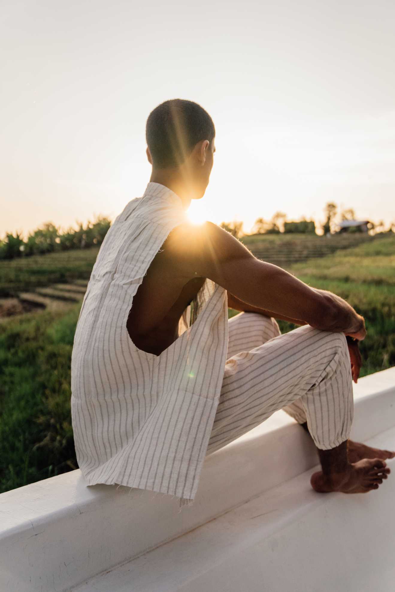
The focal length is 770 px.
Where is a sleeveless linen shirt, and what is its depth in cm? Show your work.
Position in the image: (137, 384)
Endpoints: (146, 187), (146, 488)
Size in the image = 488 − 187 = 301 px
Physical size ≈ 69.0 cm
Distance = focal length × physical size ÷ size in the image = 770 × 69.0 ÷ 301 = 176.5 cm
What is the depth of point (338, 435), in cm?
201.1
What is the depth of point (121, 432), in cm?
178.9
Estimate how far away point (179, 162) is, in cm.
193.7
